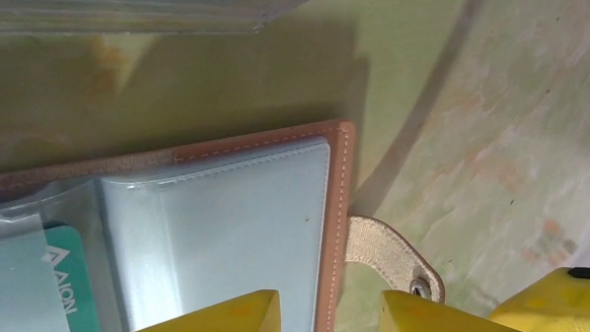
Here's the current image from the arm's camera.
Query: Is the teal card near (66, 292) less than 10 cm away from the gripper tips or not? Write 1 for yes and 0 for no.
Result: 1
